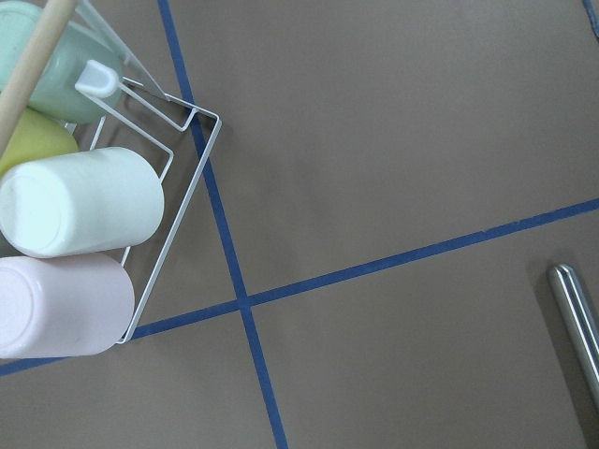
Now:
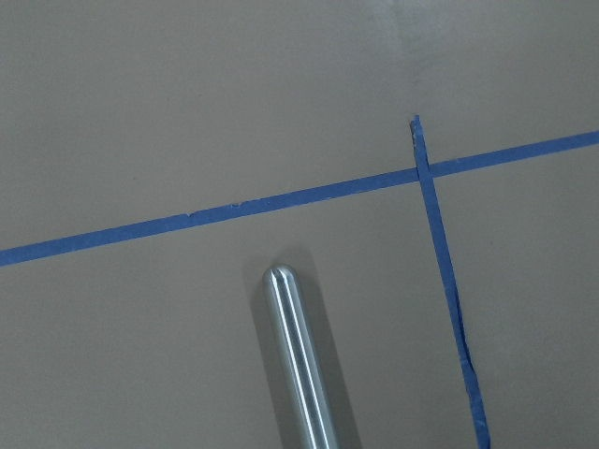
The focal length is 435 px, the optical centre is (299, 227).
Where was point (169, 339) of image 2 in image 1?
[482, 319]
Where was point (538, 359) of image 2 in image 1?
out of view
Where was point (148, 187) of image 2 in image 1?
[455, 214]
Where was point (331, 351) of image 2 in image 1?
out of view
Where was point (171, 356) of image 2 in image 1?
[484, 332]
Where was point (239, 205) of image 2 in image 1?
[519, 222]
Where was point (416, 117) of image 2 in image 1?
out of view
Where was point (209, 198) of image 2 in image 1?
[498, 219]
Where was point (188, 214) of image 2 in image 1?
[485, 231]
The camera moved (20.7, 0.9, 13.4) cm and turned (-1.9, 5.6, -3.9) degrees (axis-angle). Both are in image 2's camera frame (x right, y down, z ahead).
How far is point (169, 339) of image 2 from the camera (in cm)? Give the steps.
Match in image 1: (482, 319)
Lens distortion: small
Corrected for the turn = (482, 319) rotated by (1.9, -5.6, 3.9) degrees = (427, 311)
Parallax in x = 427 − 169 = 258 px
Pixels from centre = 427 − 299 = 128 px
Depth = (focal length × move right − pixels from centre × move ahead) ÷ parallax = (435 × 20.7 − 128 × 13.4) ÷ 258 = (9004.5 − 1715.2) ÷ 258 = 7289.3 ÷ 258 = 28.3 cm
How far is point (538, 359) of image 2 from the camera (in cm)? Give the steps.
Match in image 1: out of view, so can't triangulate
Estimated depth ≈ 31.2 cm
